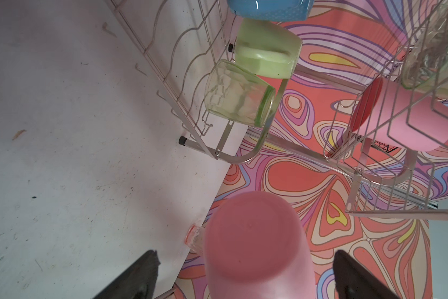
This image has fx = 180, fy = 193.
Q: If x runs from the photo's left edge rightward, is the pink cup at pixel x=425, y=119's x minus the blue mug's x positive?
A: Yes.
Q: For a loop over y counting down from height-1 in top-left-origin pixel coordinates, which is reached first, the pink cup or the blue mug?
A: The pink cup.
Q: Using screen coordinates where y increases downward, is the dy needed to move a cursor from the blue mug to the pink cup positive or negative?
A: Positive.
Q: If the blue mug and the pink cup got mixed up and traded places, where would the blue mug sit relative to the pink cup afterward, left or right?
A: Right.
